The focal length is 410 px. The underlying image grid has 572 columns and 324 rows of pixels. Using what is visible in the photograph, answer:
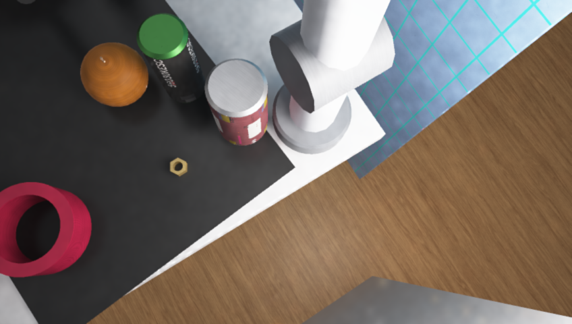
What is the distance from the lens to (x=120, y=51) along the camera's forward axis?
489 millimetres

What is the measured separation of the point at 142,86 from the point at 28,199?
0.190 m

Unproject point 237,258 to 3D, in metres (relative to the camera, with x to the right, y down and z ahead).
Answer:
(-0.142, 0.279, 1.192)

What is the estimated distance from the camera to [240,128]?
18.25 inches

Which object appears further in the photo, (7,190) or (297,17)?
(297,17)

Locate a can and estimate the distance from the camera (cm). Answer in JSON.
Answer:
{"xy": [238, 100], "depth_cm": 42.5}

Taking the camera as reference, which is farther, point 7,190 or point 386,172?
point 386,172

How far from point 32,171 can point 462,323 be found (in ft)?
1.949

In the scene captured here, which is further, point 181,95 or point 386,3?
point 181,95

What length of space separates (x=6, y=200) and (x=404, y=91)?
61.7 cm

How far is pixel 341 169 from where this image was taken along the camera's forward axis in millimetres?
1263

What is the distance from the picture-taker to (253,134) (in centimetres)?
50.2

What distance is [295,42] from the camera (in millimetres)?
335

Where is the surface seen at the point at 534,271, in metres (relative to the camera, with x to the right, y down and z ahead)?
(0.738, 0.326, 1.222)

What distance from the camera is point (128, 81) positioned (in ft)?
1.605

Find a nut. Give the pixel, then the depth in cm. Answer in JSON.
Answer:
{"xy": [175, 163], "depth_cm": 52.4}

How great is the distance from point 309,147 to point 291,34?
7.58 inches

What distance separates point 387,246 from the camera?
4.000 ft

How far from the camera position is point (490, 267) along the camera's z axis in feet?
4.000
